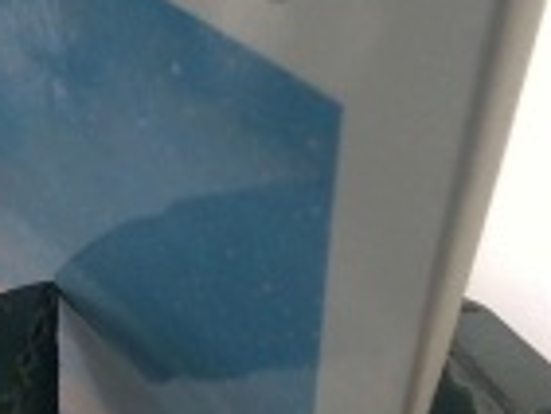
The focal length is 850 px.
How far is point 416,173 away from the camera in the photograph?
5.7 cm

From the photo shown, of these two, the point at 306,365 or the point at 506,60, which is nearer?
the point at 506,60

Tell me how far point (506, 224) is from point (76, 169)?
256 millimetres

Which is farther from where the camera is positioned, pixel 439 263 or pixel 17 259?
pixel 17 259

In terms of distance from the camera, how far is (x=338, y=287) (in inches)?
2.60

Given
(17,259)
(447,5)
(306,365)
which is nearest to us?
(447,5)

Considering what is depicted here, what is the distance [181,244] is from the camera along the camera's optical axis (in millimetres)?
75

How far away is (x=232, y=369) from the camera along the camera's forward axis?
0.080m

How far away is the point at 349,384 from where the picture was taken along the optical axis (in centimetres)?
7.0

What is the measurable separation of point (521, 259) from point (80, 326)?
0.233 metres

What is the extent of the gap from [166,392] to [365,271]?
34mm

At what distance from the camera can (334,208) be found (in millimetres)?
63

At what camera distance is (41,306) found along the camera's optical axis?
0.088 m

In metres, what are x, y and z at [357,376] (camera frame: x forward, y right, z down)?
(0.070, 0.007, 0.014)

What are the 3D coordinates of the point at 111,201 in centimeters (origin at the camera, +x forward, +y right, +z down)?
(7.8, -1.5, -0.1)

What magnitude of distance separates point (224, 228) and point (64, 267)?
27 millimetres

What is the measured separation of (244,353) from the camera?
0.254 ft

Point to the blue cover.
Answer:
(103, 283)
